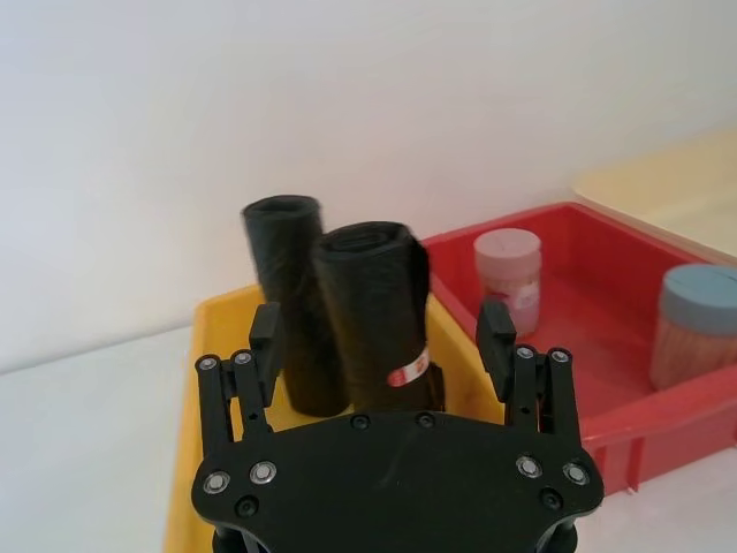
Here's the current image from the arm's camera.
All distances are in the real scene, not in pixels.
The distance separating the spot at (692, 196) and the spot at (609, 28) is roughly 9.5 in.
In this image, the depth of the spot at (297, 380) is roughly 13.3 in.
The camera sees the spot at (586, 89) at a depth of 20.7 in.
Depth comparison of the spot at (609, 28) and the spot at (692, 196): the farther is the spot at (692, 196).
